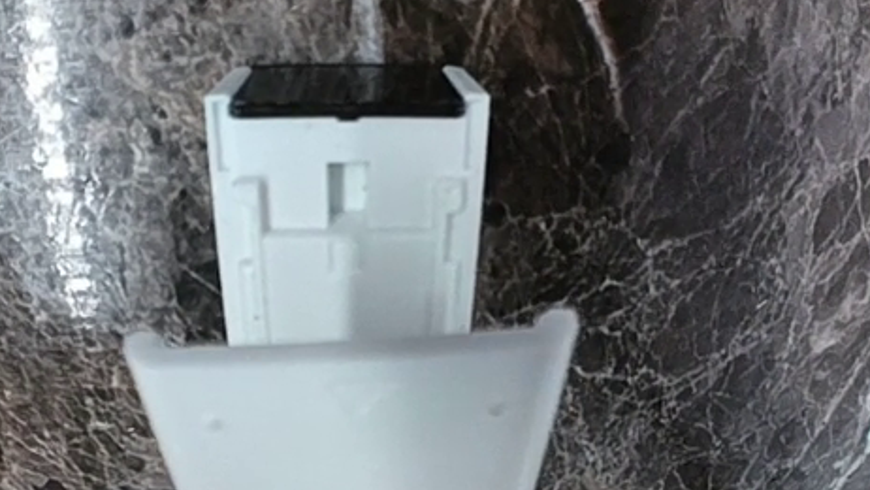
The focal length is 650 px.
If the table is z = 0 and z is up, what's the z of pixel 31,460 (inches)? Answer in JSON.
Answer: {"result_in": 0.0}
